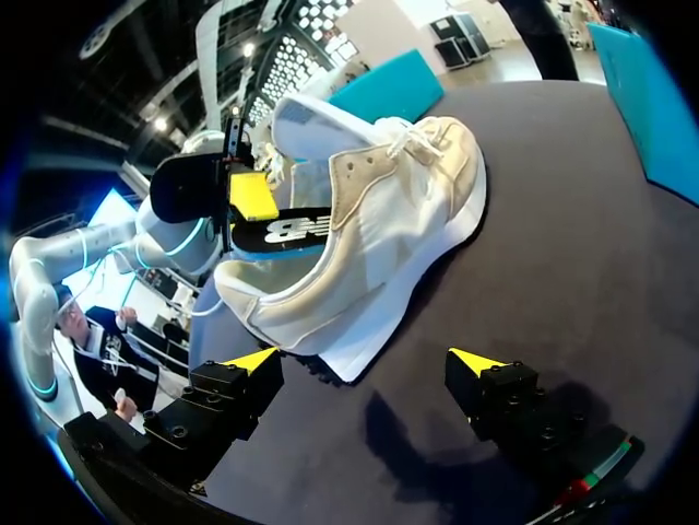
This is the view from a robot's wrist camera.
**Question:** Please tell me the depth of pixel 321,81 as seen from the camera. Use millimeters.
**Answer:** Approximately 4823 mm.

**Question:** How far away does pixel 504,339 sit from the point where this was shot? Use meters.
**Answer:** Approximately 0.120 m.

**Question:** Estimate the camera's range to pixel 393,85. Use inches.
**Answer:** Approximately 13.5 in.

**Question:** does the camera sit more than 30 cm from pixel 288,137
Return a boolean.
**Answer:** False

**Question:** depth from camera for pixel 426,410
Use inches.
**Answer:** Approximately 4.8 in.

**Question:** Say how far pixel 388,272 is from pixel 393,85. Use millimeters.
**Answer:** Approximately 407 mm.

